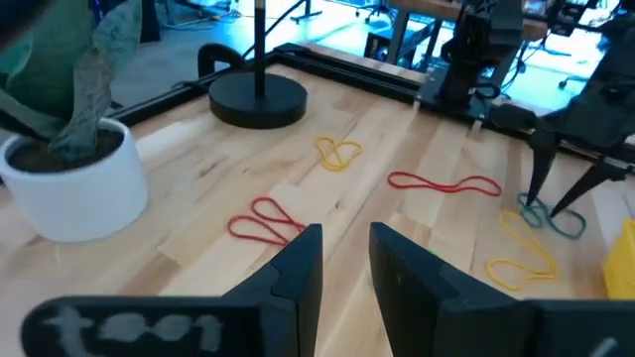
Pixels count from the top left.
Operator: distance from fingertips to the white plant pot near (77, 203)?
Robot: 10.1 inches
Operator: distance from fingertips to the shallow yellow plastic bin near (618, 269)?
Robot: 12.9 inches
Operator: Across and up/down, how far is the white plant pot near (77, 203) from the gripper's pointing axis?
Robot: left: 8.2 inches, down: 2.0 inches
